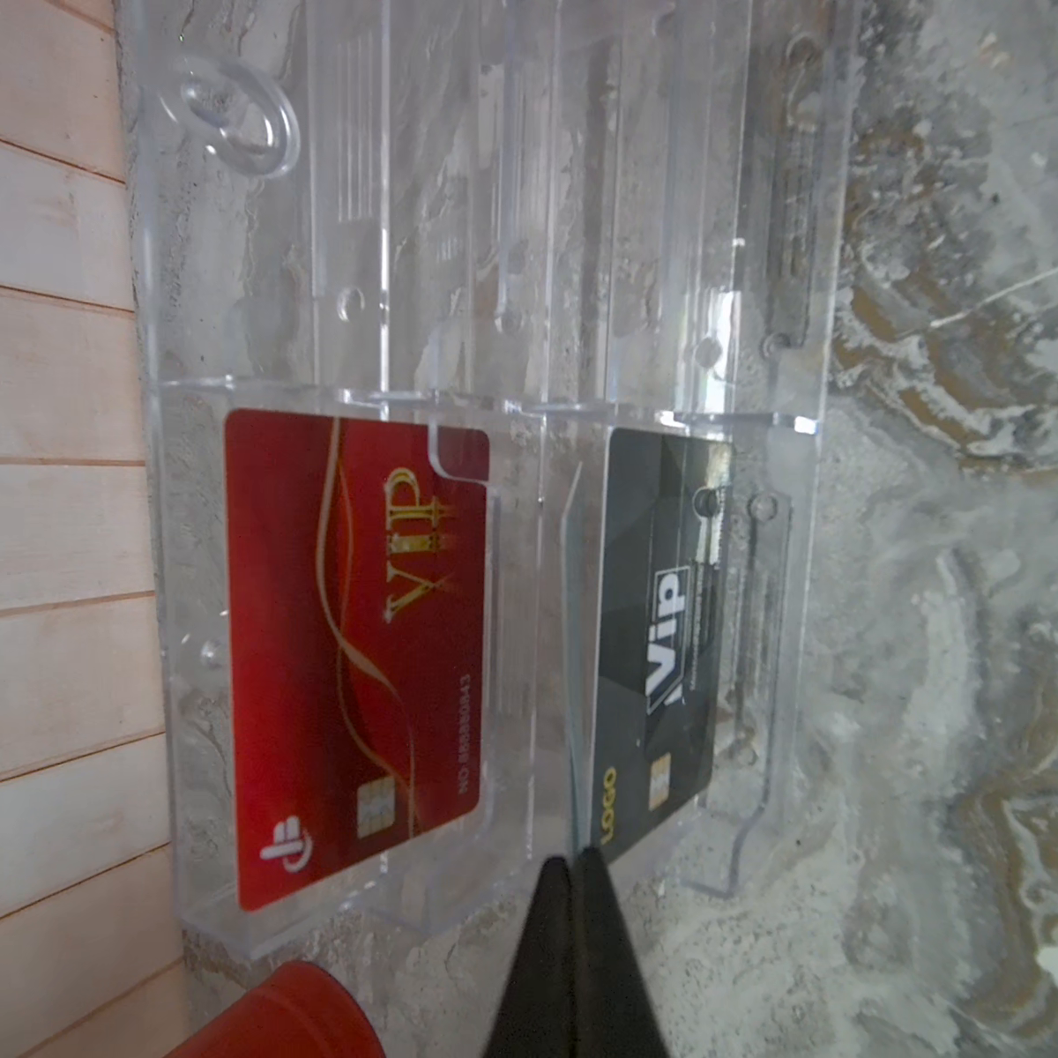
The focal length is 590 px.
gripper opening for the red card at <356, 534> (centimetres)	5
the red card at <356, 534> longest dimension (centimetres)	8
